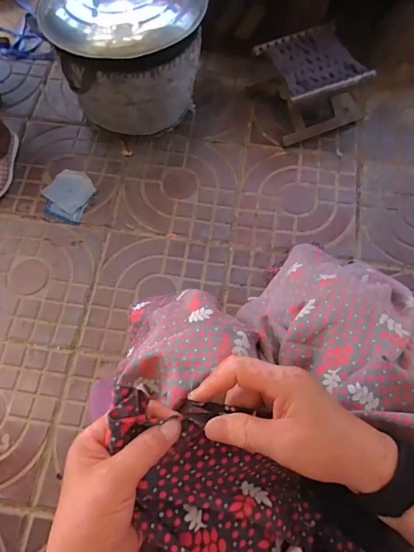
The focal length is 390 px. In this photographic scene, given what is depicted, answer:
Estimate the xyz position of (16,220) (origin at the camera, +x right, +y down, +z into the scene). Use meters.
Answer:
(-0.489, -0.143, 1.012)

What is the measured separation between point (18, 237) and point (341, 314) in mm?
862

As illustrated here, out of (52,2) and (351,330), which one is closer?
(351,330)

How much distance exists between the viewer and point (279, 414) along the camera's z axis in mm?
293

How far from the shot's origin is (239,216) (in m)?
1.039

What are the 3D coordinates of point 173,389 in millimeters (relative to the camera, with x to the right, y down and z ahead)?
(-30, 103, 357)

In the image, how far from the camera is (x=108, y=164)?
1.086 meters

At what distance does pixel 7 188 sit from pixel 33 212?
0.327ft

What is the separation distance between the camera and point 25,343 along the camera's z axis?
2.901ft

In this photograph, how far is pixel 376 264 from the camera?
3.274ft

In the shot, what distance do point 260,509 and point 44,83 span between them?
4.204 ft

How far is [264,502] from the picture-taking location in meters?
0.325

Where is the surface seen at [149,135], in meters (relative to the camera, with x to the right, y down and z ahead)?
(-0.162, -0.398, 1.115)

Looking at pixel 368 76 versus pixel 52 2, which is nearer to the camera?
pixel 52 2

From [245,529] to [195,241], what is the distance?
2.423 feet

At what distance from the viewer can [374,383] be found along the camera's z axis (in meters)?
0.335

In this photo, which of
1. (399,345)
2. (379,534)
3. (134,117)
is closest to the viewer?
(379,534)

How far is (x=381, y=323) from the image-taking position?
1.267ft

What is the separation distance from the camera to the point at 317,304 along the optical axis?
1.350 ft

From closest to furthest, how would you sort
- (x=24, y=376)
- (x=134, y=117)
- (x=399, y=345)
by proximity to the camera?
(x=399, y=345) < (x=24, y=376) < (x=134, y=117)

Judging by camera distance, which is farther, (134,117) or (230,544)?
(134,117)

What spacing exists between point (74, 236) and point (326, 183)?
26.73 inches

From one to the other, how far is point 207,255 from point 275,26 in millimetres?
788
